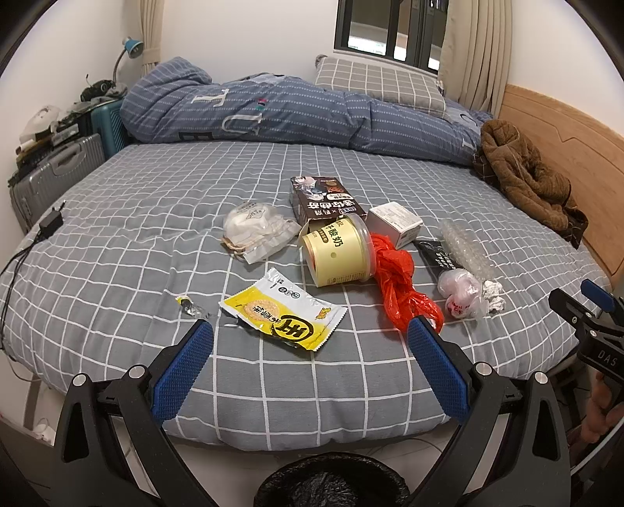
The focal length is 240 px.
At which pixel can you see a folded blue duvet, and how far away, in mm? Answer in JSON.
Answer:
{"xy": [296, 113], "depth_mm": 725}

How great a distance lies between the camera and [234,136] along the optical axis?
79.1 centimetres

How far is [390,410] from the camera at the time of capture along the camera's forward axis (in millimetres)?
191

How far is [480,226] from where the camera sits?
467 millimetres

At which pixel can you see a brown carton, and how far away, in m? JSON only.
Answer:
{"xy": [326, 198], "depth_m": 0.375}

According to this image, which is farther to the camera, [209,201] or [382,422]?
[209,201]

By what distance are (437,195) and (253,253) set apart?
53.7cm

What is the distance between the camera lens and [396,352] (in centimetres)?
22.1

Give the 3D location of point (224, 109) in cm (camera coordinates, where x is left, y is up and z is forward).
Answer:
(31.2, 53.5, 72.0)

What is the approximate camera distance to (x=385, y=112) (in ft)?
2.455

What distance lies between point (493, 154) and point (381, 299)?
3.051 feet

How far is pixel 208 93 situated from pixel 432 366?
103.3cm

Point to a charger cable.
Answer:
[23, 250]

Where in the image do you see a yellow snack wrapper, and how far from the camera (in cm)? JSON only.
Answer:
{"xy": [282, 314], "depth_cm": 24.5}

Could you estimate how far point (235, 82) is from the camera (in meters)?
0.731

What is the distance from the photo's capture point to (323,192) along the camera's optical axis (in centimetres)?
39.0

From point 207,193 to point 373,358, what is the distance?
1.410 feet

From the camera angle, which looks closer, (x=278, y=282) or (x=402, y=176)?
(x=278, y=282)

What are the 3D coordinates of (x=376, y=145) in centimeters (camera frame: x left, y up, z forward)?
(-25.0, 41.4, 80.6)

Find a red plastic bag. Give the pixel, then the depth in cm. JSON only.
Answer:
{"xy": [401, 284], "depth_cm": 25.1}

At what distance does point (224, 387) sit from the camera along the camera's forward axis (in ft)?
0.616

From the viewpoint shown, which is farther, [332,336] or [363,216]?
[363,216]

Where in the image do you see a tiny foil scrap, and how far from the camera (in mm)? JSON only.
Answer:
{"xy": [189, 306], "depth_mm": 237}
